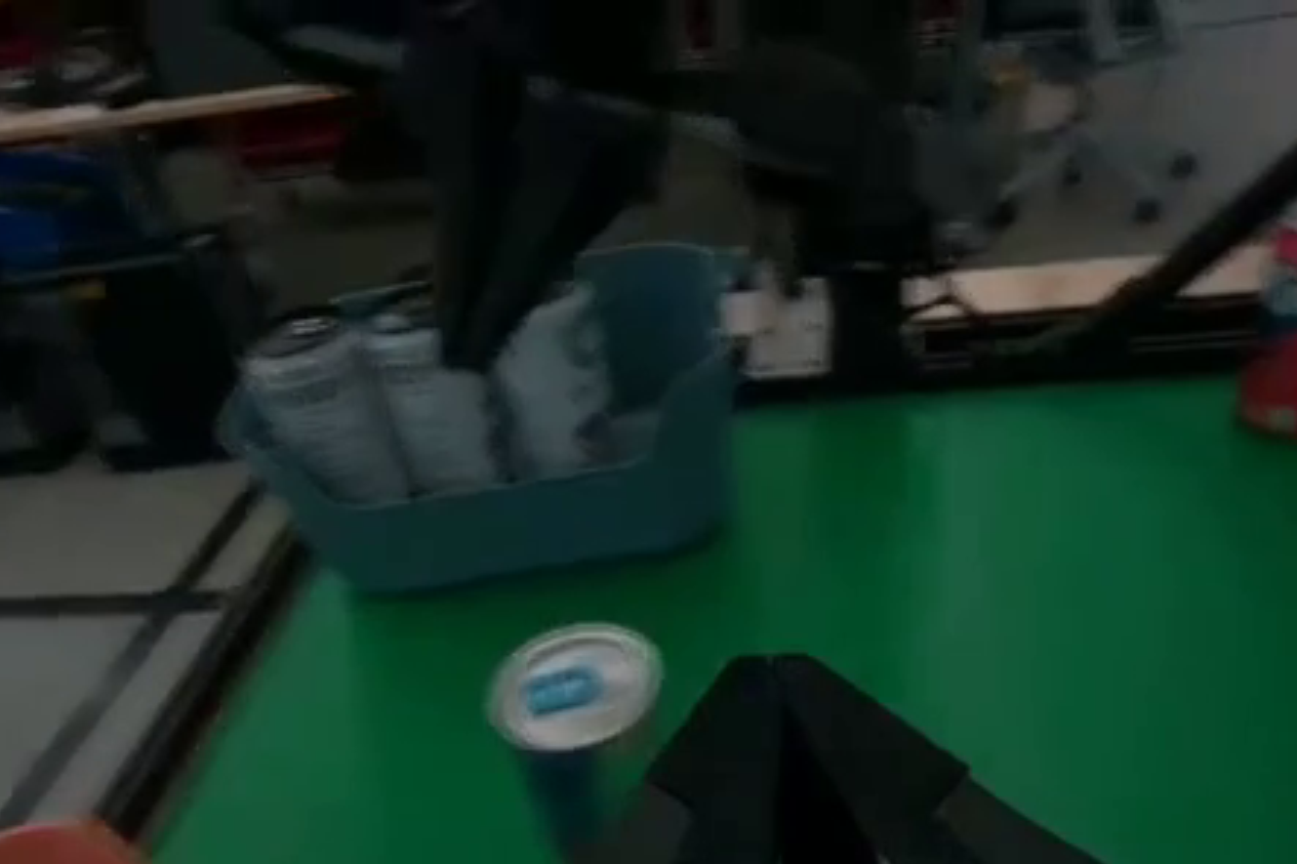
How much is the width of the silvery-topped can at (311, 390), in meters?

0.057 meters.

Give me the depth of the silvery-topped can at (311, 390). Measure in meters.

0.473 meters.

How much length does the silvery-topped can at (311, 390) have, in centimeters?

10.1 centimeters.

